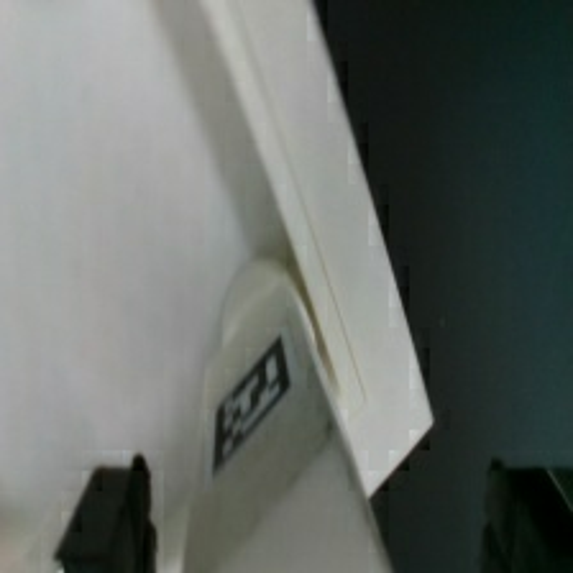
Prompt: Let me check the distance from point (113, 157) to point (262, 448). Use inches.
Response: 4 in

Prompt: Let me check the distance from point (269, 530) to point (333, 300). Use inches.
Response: 3 in

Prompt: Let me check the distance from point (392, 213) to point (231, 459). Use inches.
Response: 4 in

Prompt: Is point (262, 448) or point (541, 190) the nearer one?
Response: Point (262, 448)

